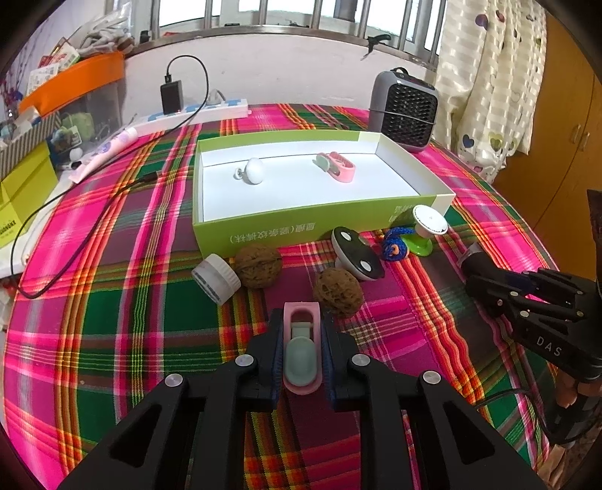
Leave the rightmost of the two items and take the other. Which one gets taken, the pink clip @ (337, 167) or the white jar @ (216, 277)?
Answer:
the white jar
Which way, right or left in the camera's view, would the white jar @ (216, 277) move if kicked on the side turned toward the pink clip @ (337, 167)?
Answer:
left
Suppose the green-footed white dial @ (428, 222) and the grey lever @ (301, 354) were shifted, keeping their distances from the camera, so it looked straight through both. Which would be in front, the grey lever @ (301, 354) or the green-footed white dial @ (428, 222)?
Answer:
the grey lever
